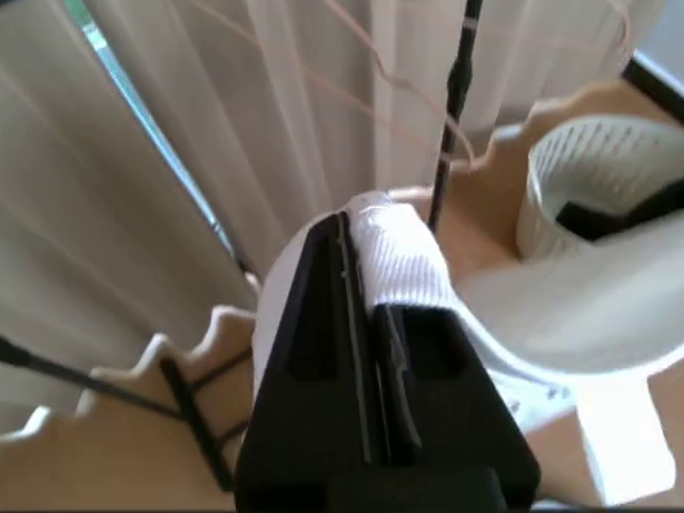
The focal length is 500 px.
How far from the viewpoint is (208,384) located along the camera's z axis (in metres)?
1.39

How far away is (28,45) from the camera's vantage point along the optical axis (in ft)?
1.82

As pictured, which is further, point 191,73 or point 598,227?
point 598,227

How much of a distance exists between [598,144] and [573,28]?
30.4 centimetres

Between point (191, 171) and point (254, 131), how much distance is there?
0.482 ft

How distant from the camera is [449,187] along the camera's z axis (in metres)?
1.59

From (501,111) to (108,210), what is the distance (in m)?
1.12

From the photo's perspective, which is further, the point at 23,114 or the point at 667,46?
the point at 667,46

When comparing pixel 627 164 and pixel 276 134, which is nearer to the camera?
pixel 276 134

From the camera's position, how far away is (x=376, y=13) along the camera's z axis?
812mm

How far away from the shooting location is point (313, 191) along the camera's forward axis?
1159 millimetres

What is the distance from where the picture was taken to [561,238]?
118.3cm

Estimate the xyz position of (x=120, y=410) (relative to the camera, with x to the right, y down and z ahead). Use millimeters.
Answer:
(-616, 429, 1377)

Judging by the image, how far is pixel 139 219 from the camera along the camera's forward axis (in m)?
0.94

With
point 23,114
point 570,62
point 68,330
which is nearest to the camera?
point 23,114

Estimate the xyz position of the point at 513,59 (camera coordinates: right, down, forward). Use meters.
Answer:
(0.414, -0.478, 1.228)

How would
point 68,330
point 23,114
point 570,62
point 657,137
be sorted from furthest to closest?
point 570,62, point 657,137, point 68,330, point 23,114

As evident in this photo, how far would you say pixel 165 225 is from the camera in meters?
0.97

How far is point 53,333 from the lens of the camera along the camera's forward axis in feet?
3.41

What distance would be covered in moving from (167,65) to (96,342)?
0.77 meters

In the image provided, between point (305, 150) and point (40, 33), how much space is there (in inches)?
21.99

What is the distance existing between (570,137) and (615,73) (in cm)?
53.1

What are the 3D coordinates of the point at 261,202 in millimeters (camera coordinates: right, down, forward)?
(-182, -122, 1127)
